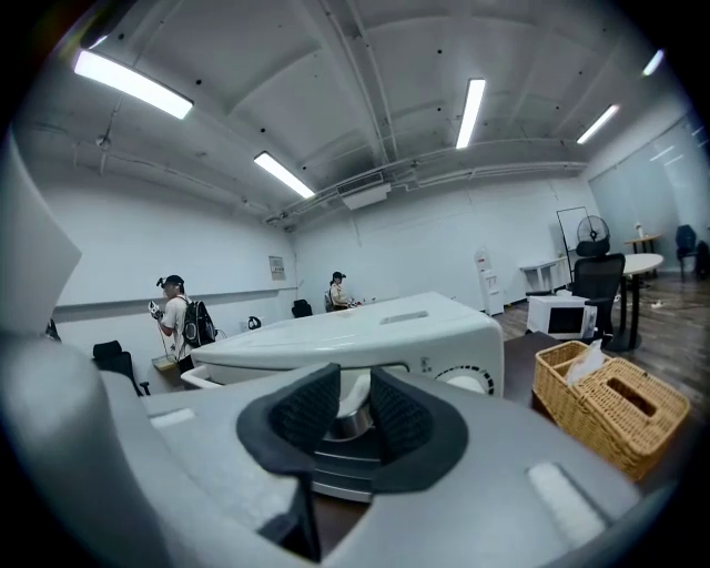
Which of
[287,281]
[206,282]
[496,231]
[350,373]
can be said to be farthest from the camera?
[287,281]

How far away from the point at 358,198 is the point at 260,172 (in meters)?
1.914

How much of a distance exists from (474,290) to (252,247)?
458.8 centimetres

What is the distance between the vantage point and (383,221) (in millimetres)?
3571

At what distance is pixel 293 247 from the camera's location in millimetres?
4292

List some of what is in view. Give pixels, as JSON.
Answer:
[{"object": "door handle", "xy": [354, 415]}]

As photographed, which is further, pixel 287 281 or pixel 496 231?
pixel 287 281

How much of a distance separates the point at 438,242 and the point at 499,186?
1.999 m

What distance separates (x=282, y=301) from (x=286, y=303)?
0.479 feet

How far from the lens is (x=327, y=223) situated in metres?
3.978

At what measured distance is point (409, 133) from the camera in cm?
229.9

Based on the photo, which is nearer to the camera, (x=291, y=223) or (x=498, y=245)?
(x=498, y=245)

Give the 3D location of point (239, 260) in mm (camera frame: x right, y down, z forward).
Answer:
(-2158, -450, 2685)

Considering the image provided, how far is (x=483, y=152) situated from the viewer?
2501mm

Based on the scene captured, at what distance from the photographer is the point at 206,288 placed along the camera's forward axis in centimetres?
202.2

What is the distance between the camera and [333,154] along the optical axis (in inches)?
99.55

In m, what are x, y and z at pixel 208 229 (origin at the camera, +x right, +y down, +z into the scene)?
(-2.437, -0.911, 2.133)

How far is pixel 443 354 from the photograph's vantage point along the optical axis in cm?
10.0
